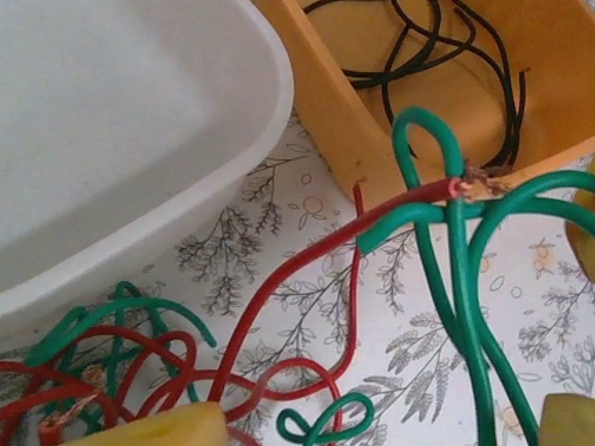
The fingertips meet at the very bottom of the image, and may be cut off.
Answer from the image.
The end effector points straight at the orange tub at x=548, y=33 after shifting 3.8 inches to the right and 1.5 inches up.
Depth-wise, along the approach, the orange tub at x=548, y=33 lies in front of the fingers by 9.8 inches.
